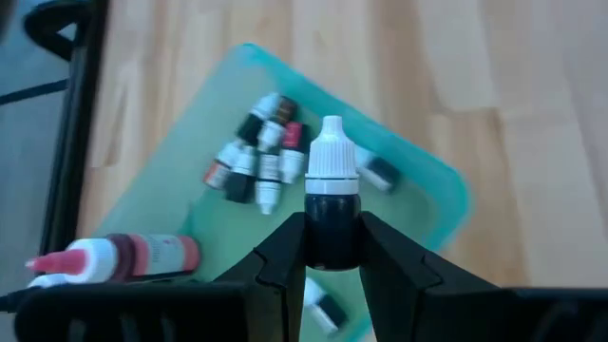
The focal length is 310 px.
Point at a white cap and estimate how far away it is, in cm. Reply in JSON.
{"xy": [332, 176], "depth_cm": 9.3}
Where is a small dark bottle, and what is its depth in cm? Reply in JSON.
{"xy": [332, 202], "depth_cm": 9.2}
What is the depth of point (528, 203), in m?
0.20
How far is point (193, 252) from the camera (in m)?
0.26
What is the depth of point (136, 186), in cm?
30.8
